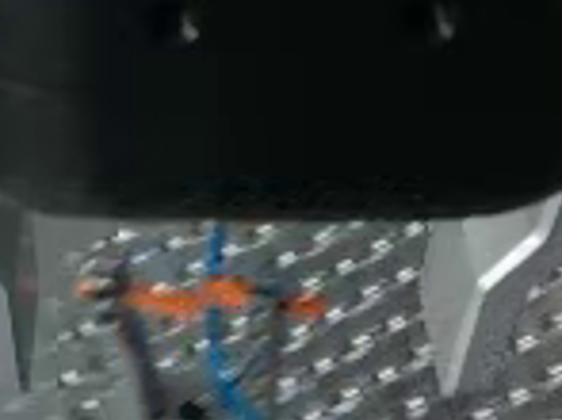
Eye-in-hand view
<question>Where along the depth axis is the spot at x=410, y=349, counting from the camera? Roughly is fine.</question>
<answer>The spot at x=410, y=349 is at a depth of 15 in.</answer>
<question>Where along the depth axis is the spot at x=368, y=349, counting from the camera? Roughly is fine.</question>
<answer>The spot at x=368, y=349 is at a depth of 15 in.</answer>
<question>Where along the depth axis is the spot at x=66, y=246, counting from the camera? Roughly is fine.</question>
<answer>The spot at x=66, y=246 is at a depth of 16 in.</answer>
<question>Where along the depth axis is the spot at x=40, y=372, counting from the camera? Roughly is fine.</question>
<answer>The spot at x=40, y=372 is at a depth of 15 in.</answer>
